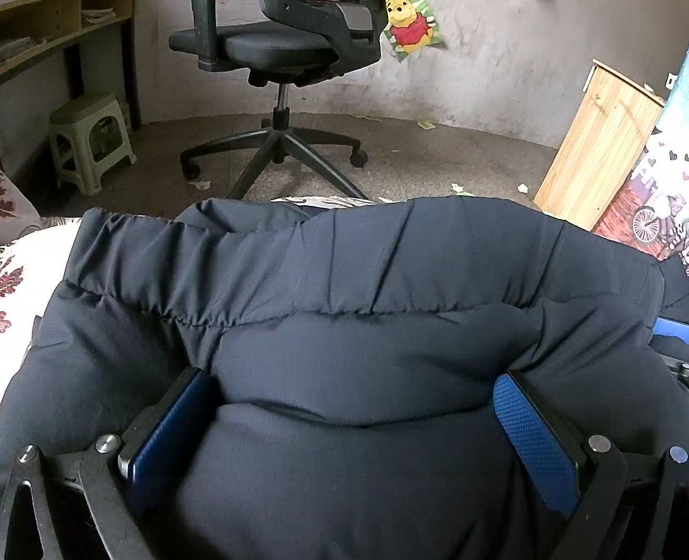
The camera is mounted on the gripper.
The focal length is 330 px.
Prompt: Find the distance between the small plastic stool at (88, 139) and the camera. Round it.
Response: Approximately 31 inches

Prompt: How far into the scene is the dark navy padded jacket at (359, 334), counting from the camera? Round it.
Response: Approximately 5 inches

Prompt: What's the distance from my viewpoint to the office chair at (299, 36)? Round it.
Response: Approximately 23 inches

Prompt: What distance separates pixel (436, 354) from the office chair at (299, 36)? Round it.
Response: Approximately 29 inches

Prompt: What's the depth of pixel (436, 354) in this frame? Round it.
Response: Approximately 4 inches

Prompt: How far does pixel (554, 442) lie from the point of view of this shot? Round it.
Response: Approximately 3 inches

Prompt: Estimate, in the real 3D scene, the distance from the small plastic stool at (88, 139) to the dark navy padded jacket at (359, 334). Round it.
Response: Approximately 47 inches

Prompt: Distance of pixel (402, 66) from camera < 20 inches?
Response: Nope

